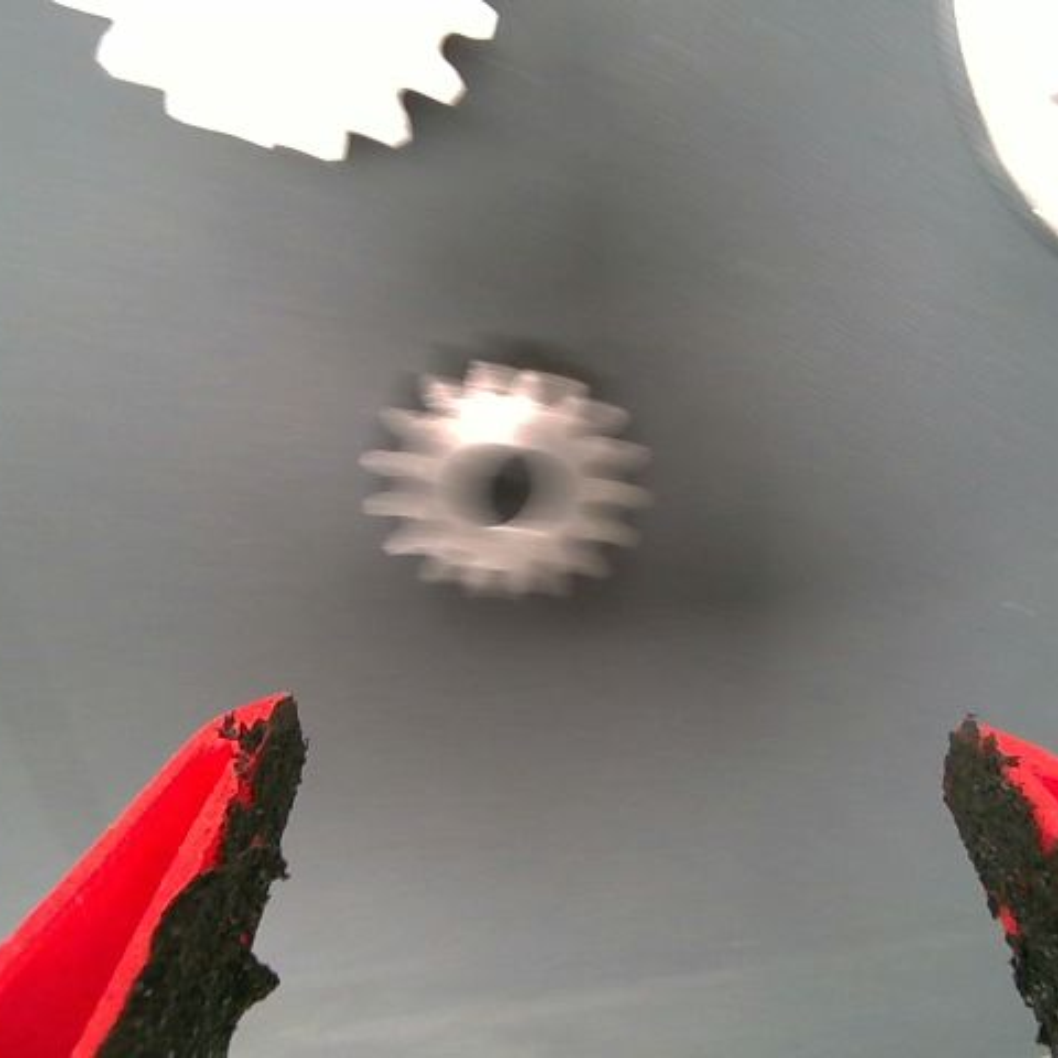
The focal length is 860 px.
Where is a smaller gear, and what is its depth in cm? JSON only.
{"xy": [510, 494], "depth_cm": 15.7}
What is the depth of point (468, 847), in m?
0.210
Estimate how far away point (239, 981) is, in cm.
7.6
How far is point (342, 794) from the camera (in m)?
0.200
